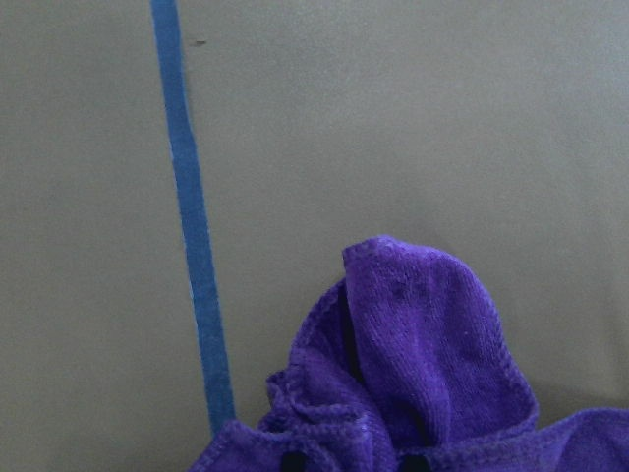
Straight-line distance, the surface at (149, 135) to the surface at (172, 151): 1 cm.
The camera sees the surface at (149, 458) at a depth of 17 cm.
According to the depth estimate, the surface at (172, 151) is 17 cm from the camera.
